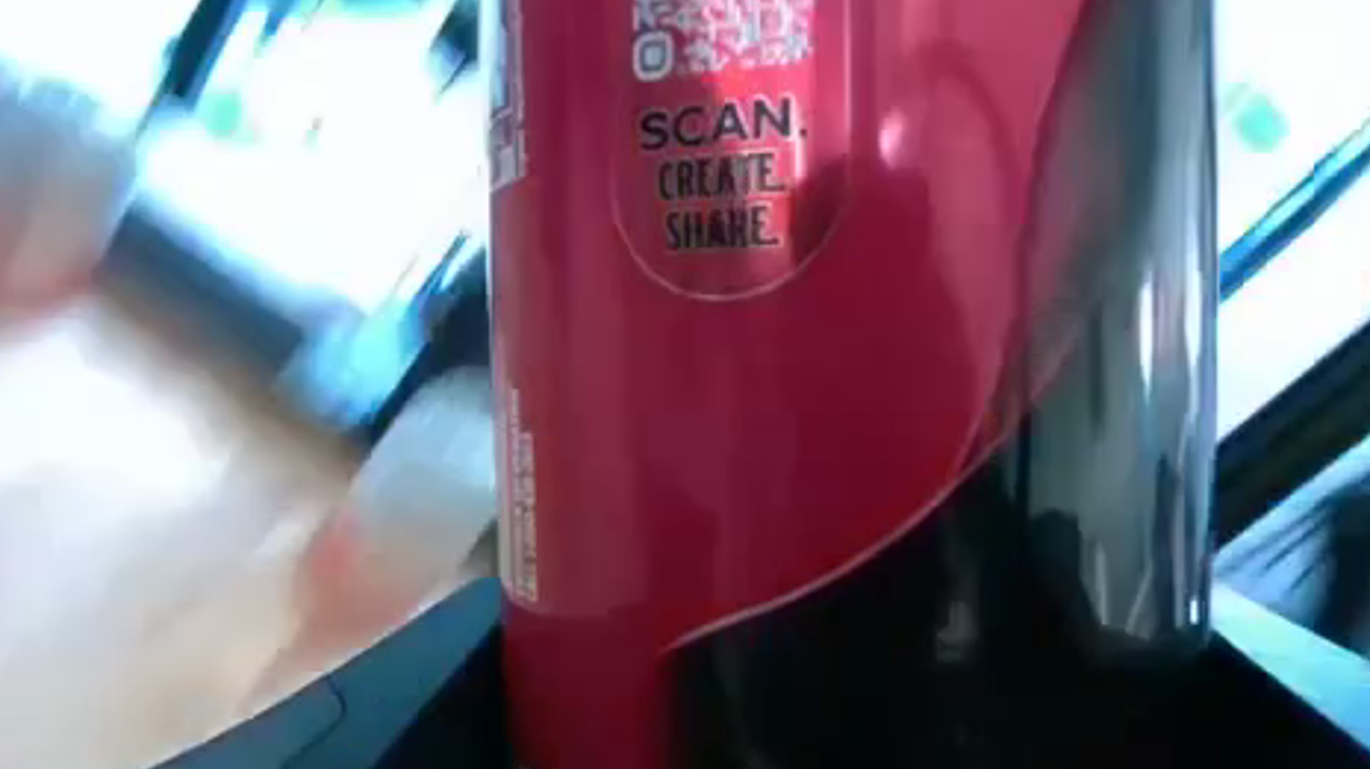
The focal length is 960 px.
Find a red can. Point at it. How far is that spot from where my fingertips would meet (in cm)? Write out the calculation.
Where the fingertips would meet: pixel (798, 601), depth ~ 11.0 cm
Red can: pixel (855, 263), depth ~ 6.2 cm
Ahead = object depth - fingertip depth = 6.2 - 11.0 = -4.8 cm
Right of the fingertips ~ -0.1 cm
Down from the fingertips ~ -3.0 cm
Distance = sqrt(ahead**2 + right**2 + down**2) = sqrt((-4.8)**2 + (-0.1)**2 + (-3.0)**2) = 5.7 cm
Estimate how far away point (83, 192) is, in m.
0.447
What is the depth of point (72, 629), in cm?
37.9
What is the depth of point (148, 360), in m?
0.505
